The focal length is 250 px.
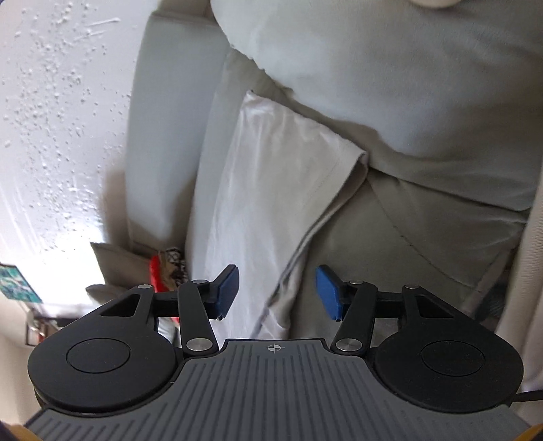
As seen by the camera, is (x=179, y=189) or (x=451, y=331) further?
(x=179, y=189)

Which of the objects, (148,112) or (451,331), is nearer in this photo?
(451,331)

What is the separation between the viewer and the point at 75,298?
49.85 inches

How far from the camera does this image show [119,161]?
0.717 m

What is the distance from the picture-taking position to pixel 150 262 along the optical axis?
3.003 feet

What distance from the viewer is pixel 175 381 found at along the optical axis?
4.2cm

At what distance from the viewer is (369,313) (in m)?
0.074

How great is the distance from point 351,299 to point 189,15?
60.2 centimetres

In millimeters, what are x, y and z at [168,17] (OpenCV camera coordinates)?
(-237, -436, 374)

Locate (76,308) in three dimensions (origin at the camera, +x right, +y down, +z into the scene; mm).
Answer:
(-1549, 698, 1366)

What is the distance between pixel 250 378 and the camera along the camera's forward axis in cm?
4.6

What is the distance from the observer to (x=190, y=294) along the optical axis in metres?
0.087

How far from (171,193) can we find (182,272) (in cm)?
27.4

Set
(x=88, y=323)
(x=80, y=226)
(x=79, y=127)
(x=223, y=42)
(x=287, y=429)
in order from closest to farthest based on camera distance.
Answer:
(x=287, y=429) → (x=88, y=323) → (x=223, y=42) → (x=79, y=127) → (x=80, y=226)

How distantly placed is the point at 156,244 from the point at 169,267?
0.130 m

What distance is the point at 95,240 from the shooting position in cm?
94.5

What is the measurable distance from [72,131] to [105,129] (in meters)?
0.131

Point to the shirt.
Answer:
(272, 190)
